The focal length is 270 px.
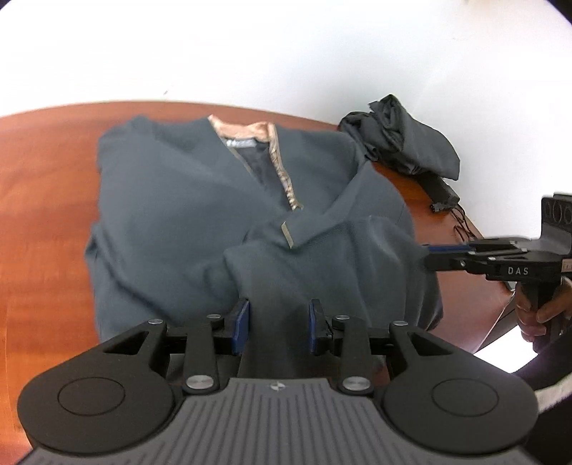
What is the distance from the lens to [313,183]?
43.6 centimetres

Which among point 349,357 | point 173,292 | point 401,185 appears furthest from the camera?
point 401,185

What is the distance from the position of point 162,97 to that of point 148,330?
581 mm

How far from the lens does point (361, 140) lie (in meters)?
0.66

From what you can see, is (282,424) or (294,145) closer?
(282,424)

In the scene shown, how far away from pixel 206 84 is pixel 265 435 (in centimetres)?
63.6

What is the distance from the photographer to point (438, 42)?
58.1cm

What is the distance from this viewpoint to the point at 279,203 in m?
0.38

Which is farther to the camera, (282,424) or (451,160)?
(451,160)

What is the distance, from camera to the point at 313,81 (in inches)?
23.92

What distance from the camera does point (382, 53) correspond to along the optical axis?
0.59m

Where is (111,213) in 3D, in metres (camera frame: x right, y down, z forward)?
(-0.162, -0.028, 0.223)

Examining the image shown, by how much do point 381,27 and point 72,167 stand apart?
31.00 inches

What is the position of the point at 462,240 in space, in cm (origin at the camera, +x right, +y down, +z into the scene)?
(47.3, -0.5, 56.2)

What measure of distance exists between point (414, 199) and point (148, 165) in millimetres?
588

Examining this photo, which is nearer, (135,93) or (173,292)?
(173,292)

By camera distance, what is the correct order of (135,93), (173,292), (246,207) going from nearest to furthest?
(173,292) → (246,207) → (135,93)

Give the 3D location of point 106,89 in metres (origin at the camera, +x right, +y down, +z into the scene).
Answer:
(-0.363, -0.326, 0.412)

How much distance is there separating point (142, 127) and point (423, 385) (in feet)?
1.25

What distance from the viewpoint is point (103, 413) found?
0.139 ft

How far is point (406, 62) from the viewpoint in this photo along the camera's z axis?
0.63 meters

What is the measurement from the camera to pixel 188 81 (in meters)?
0.49

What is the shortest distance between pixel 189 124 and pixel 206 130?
0.04m
